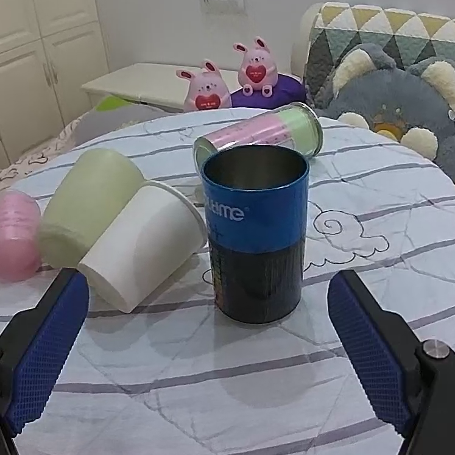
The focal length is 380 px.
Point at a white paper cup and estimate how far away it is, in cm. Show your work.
Pixel: (157, 231)
Edge pixels: (112, 222), (173, 271)
Apparent span = sqrt((173 - 112)**2 + (271 - 222)**2) = 78 px
Real span ~ 5.8 cm
Distance = focal length * real span / apparent span = 380 * 5.8 / 78 = 28.3 cm
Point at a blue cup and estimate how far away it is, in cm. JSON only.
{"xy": [262, 272], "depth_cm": 22.2}
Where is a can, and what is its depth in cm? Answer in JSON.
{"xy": [292, 126], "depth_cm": 38.9}
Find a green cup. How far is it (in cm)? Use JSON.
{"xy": [103, 179], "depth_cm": 32.3}
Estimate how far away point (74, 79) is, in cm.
205.2
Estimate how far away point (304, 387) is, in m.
0.200
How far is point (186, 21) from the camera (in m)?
1.632
